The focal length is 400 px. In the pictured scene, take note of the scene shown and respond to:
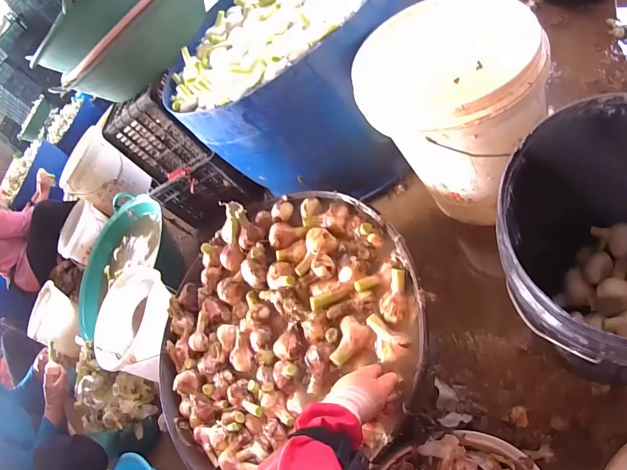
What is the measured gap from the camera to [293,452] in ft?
1.218

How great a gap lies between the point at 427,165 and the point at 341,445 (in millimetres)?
481

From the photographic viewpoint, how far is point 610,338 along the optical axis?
0.816 feet

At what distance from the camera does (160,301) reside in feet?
2.879

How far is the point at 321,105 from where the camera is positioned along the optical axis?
0.720 m

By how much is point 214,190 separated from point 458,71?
2.517 feet

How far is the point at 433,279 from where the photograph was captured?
31.41 inches

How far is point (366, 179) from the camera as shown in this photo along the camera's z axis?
93.4cm

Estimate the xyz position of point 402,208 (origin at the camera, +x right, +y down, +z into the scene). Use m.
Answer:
(0.204, -0.062, 0.898)

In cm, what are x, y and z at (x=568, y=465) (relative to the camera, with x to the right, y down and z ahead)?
(39.2, 40.1, 47.5)

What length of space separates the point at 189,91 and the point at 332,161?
1.231 feet

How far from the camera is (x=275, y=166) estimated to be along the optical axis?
847mm

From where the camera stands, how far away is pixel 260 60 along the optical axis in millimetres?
673

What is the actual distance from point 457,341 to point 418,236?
0.876 feet

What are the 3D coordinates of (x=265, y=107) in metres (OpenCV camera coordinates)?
(-0.094, -0.225, 0.688)

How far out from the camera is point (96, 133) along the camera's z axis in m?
1.616
